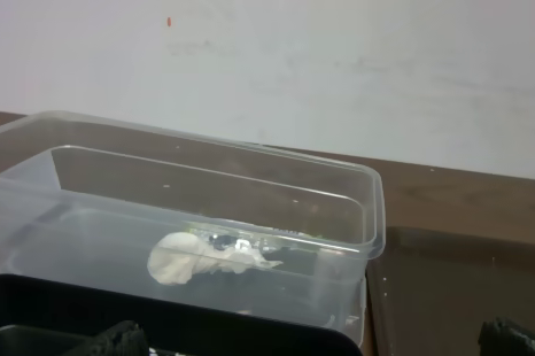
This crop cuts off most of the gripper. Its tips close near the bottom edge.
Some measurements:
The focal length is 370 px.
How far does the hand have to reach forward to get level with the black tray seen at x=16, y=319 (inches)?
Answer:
~5.2 in
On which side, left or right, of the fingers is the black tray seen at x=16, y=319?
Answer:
Left
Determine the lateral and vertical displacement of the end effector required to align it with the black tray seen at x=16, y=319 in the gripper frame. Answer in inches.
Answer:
Left 8.4 in / down 4.6 in
